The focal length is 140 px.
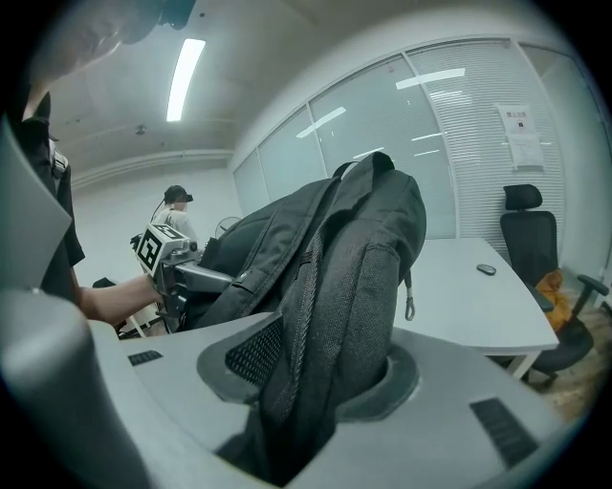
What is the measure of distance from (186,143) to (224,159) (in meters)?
0.886

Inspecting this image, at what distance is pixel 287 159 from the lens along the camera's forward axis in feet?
5.609

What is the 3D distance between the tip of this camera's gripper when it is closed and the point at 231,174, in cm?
357.2

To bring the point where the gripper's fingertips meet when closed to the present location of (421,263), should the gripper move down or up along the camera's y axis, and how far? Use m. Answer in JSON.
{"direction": "down", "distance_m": 0.064}

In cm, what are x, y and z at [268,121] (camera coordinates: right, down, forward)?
(-56.2, -175.1, 169.2)

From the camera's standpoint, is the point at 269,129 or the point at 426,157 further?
the point at 269,129

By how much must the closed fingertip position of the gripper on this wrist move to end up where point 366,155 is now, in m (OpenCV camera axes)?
(0.531, -0.826, 1.002)

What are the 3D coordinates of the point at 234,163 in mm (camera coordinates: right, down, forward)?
(-1509, -1650, 2614)

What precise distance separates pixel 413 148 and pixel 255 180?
226.7cm

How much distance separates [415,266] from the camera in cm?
69.1

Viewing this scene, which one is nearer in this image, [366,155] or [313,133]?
[366,155]

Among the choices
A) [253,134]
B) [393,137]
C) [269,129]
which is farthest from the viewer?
[253,134]

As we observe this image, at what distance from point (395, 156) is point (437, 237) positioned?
0.740m

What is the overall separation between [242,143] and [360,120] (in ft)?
7.229

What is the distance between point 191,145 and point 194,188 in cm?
87.4

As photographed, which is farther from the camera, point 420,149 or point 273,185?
point 273,185

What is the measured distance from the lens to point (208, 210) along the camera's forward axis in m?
2.586

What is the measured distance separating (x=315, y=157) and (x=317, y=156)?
1.54 inches

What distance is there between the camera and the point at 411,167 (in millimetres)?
914

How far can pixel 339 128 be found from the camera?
1163mm

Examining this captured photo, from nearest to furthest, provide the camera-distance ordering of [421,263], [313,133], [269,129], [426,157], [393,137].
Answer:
1. [421,263]
2. [426,157]
3. [393,137]
4. [313,133]
5. [269,129]

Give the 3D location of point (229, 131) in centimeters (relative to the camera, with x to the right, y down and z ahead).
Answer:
(-162.0, -234.5, 237.6)

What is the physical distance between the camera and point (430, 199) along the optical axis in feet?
2.938

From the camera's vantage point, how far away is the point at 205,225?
2.537m

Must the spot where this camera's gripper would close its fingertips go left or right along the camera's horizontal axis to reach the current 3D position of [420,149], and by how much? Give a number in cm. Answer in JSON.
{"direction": "right", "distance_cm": 86.9}

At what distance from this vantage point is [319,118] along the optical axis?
124.4cm

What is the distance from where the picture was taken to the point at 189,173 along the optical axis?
231.0cm
